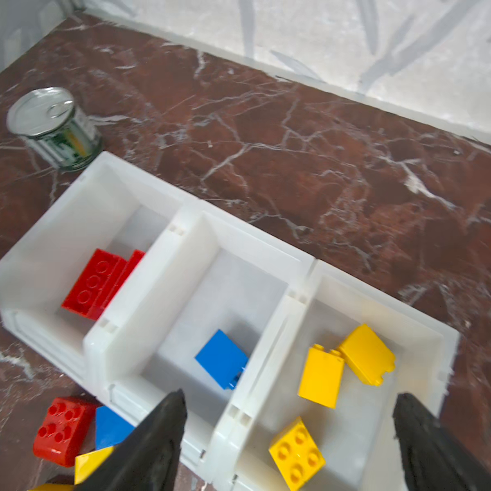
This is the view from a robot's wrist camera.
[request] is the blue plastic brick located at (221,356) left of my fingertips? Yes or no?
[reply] yes
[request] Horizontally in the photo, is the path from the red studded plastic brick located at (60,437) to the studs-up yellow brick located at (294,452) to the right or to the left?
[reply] right
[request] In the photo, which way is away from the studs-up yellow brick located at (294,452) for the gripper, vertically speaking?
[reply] up
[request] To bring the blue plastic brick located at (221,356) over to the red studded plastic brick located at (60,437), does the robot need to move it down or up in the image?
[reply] down
